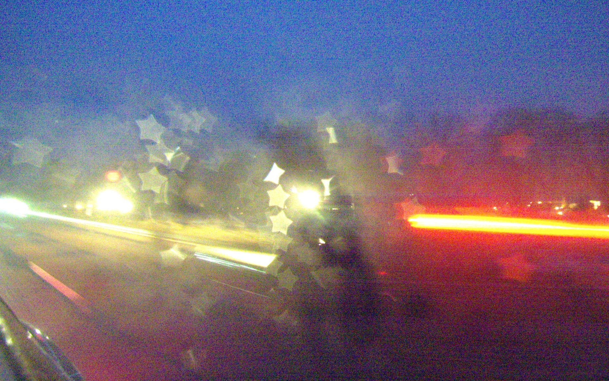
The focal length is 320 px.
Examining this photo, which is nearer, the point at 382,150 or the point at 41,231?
the point at 41,231

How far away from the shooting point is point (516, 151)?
44380 millimetres

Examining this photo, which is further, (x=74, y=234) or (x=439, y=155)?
(x=439, y=155)

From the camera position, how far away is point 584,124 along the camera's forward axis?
168 ft

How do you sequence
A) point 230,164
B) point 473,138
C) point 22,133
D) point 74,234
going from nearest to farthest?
point 22,133, point 74,234, point 473,138, point 230,164

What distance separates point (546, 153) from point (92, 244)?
51103 mm

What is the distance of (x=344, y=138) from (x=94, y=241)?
55.4 meters

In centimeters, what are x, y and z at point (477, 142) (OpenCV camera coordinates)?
(3044, -776, 5417)

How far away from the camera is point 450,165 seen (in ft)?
186

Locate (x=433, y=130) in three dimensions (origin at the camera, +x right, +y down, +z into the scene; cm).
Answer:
(2200, -940, 5220)

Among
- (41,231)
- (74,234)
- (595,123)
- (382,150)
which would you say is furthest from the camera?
(382,150)

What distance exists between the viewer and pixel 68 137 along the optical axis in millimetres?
3292

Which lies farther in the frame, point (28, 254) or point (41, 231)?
point (41, 231)

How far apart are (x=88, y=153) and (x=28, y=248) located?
9524 millimetres

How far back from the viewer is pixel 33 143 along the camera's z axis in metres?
3.21

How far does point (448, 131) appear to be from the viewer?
55.7 metres

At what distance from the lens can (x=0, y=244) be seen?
10.3 meters

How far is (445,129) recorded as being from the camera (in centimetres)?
5562

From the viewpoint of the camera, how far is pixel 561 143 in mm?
47375

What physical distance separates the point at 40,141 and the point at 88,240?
29.9 ft

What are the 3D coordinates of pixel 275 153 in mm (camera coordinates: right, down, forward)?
(-4833, -6802, 61905)

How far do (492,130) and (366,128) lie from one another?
2239 centimetres

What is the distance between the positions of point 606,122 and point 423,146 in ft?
75.6
